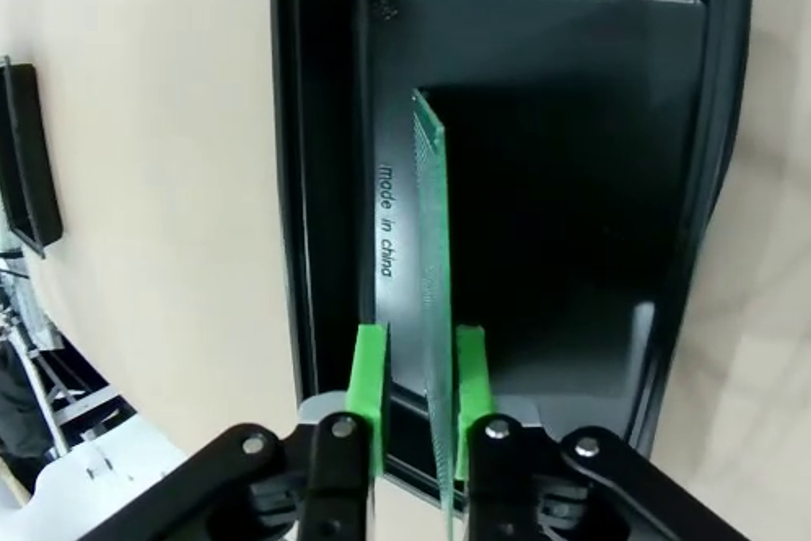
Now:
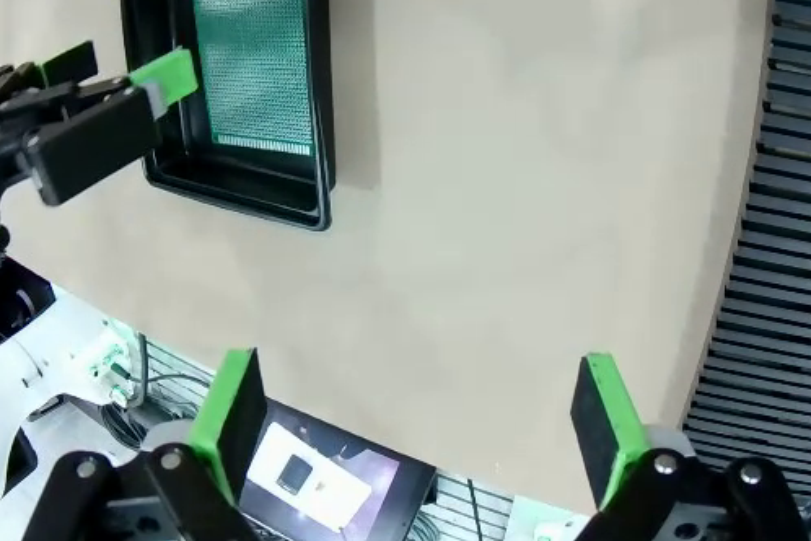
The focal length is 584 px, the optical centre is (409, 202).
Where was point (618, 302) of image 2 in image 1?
out of view
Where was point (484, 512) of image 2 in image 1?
out of view
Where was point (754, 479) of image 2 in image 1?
on the gripper
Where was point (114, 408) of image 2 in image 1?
hidden
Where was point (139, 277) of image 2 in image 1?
hidden
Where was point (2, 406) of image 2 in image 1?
[76, 519]
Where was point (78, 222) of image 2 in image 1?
[187, 383]
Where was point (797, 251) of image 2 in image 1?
out of view
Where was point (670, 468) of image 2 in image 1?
on the gripper
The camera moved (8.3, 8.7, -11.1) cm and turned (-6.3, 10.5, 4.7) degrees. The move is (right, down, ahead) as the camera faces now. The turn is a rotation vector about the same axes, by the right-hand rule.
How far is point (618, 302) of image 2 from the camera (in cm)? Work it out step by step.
Match in image 1: out of view, so can't triangulate
Depth by eye ≈ 26.6 cm
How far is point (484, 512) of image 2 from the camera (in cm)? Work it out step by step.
Match in image 1: out of view, so can't triangulate
Depth by eye ≈ 59.1 cm
